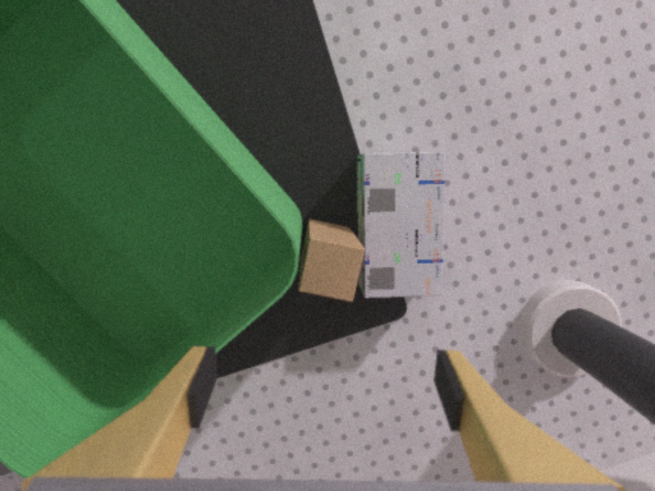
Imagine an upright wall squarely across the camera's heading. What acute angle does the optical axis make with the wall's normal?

approximately 81°

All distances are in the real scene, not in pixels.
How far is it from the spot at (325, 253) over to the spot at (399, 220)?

approximately 10 centimeters

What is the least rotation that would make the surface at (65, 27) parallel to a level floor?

approximately 0°

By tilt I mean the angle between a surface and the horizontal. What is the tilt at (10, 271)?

approximately 90°

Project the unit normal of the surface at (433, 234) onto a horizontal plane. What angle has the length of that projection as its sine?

approximately 0°

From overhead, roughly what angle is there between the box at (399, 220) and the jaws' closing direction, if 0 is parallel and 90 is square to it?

approximately 88°

